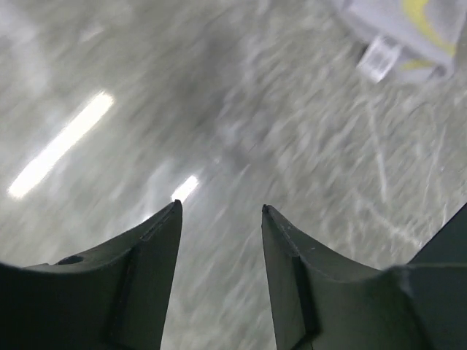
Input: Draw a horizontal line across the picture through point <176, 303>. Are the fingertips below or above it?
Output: In the picture, the fingertips are above point <176, 303>.
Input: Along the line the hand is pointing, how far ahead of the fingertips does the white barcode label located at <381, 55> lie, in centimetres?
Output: 18.0 centimetres along the approach axis.
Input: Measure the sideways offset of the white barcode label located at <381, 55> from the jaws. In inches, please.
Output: Approximately 5.7 inches to the right.
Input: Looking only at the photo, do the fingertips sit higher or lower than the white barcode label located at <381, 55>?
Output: The fingertips are lower in the photo.
